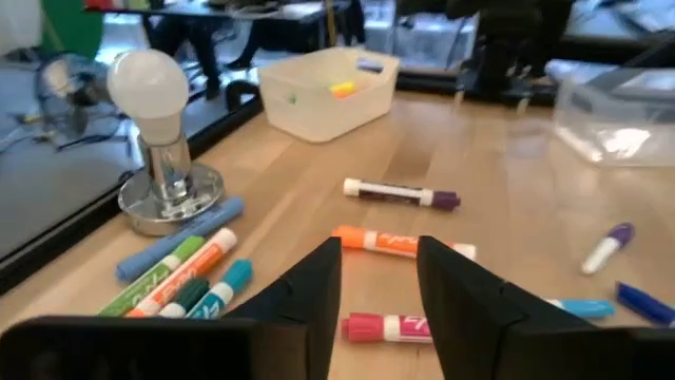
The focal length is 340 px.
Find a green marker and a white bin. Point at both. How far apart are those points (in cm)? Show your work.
Green marker: at (141, 286), depth: about 25.5 cm
White bin: at (317, 116), depth: about 44.8 cm
Difference across the image: about 20.8 cm
Depth difference = 44.8 - 25.5 = 19.3 cm
Total distance = sqrt(difference across the image^2 + depth difference^2) = sqrt(20.8^2 + 19.3^2) = 28.4 cm
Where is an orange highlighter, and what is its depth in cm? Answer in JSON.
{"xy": [360, 238], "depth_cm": 30.2}
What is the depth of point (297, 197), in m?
0.373
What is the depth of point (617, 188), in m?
0.386
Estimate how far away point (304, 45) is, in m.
2.179
